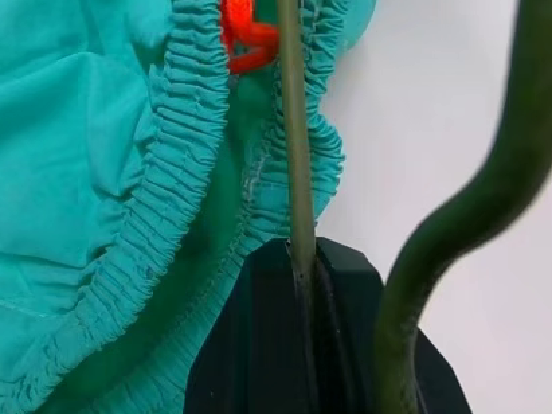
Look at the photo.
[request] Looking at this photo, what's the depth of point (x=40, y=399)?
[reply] 9.3 cm
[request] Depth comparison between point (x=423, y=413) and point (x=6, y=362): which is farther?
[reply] point (x=6, y=362)
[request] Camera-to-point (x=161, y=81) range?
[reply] 10.3 cm
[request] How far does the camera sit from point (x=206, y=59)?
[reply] 9.7 cm
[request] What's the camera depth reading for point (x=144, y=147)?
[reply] 11.3 cm
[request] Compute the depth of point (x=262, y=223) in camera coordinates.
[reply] 11.0 cm
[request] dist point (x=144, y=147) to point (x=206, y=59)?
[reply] 2.7 cm
